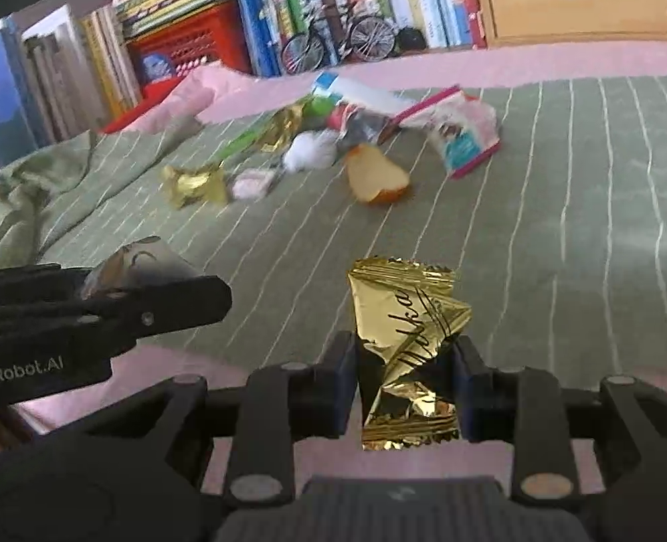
direct distance the point at x=393, y=462–the crumpled gold foil wrapper near x=401, y=306 (cm) ... 9
distance from camera to the crumpled gold foil wrapper near x=401, y=306 (cm) ... 13
the point at x=525, y=276 camera depth (cm) ... 24
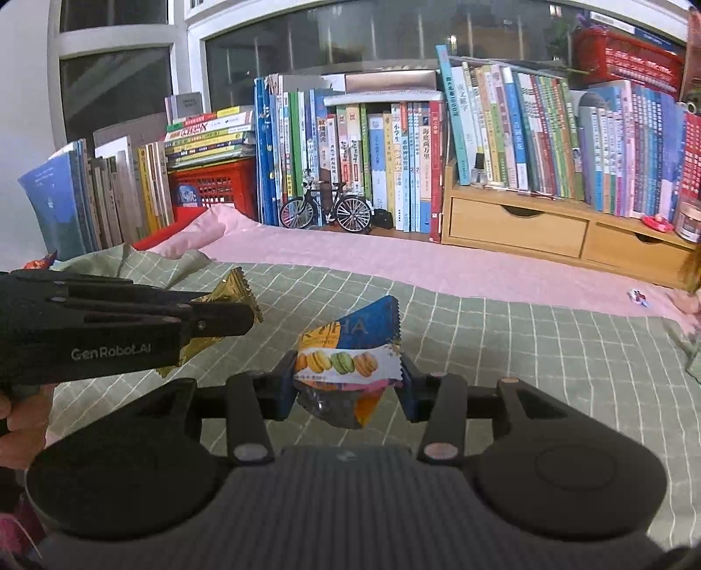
direct distance the point at x=414, y=161–the gold wrapper near x=228, y=290 (cm) ... 43
distance from camera to the point at x=315, y=96 (cm) ... 50
the gold wrapper near x=228, y=290 camera depth (cm) ... 18
